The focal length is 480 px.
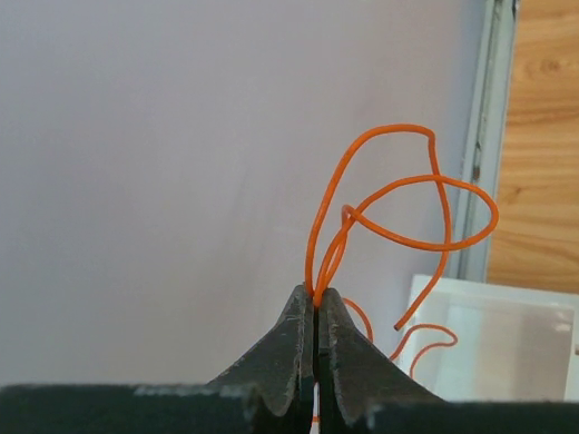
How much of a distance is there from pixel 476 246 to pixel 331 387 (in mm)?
380

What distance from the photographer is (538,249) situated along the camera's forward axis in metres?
0.387

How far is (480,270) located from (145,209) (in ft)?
1.094

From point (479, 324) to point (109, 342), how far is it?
31.7 cm

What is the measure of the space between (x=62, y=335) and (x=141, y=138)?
64 millimetres

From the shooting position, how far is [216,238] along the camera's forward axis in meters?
0.190

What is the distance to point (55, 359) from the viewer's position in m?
0.138

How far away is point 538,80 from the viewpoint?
430mm

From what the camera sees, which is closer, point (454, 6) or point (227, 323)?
point (227, 323)

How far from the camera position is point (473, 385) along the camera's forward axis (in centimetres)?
37.5

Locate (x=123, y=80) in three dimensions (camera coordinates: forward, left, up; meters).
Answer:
(0.152, 0.050, 0.041)

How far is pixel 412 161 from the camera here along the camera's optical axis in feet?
1.183

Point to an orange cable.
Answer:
[386, 130]

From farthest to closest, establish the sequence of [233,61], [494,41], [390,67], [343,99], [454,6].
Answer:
[494,41], [454,6], [390,67], [343,99], [233,61]

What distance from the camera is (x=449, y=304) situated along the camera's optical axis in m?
0.347

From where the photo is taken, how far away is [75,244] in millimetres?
141

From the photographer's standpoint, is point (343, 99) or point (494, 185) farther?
point (494, 185)

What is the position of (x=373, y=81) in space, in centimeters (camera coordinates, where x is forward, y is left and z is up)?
(29.6, -5.2, 8.2)
